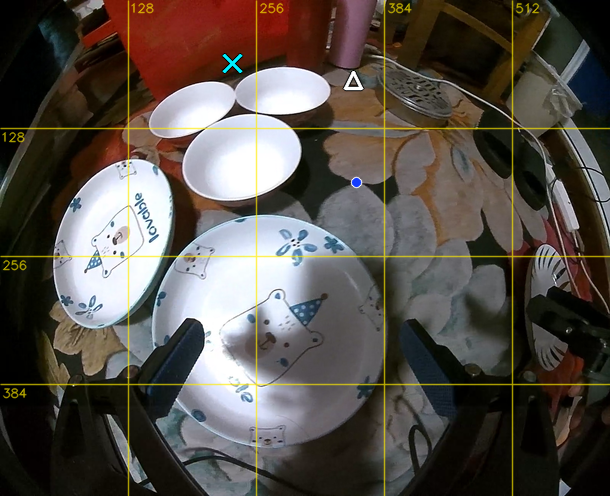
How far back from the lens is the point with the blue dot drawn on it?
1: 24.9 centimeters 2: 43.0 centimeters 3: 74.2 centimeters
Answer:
1
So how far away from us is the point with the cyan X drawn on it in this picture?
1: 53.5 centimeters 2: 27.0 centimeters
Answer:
2
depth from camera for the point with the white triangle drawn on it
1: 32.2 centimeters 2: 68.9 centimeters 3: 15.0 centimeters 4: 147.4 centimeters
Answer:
1
